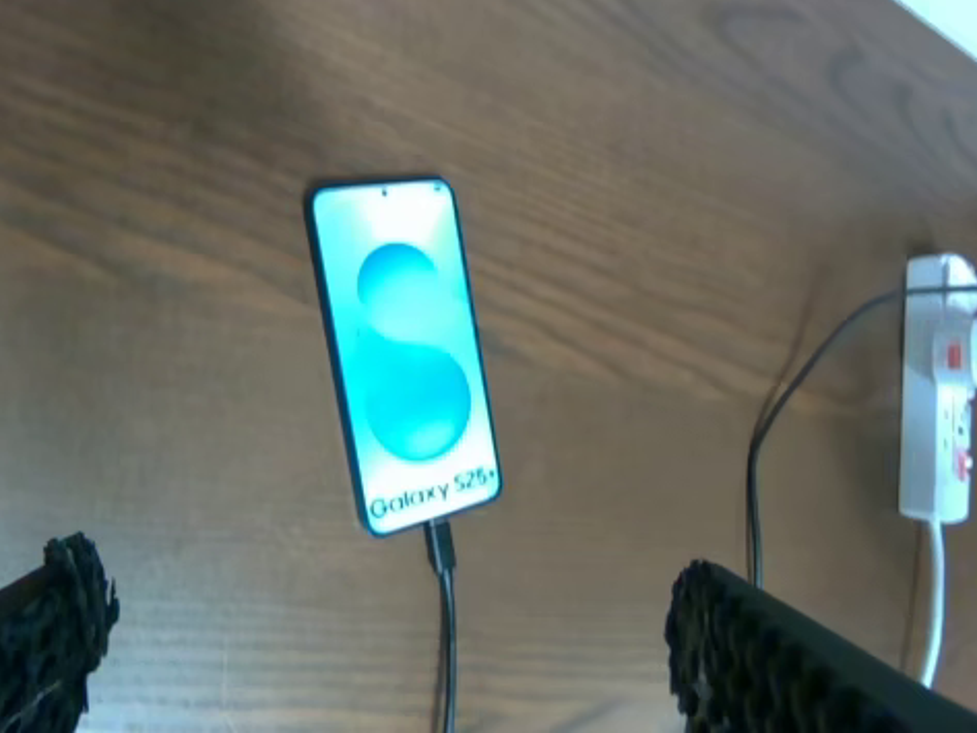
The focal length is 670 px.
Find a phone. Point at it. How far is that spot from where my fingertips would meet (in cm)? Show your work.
Where the fingertips would meet: at (383, 599), depth ≈ 9.5 cm
Phone: at (381, 224), depth ≈ 30.4 cm
Forward = object depth - fingertip depth = 30.4 - 9.5 = 20.9 cm
Right of the fingertips ≈ -0.3 cm
Down from the fingertips ≈ -9.6 cm
Distance = √(forward² + right² + down²) = √(20.9² + (-0.3)² + (-9.6)²) = 23.0 cm
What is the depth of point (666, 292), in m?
0.404
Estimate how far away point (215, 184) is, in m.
0.279
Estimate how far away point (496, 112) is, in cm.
34.7
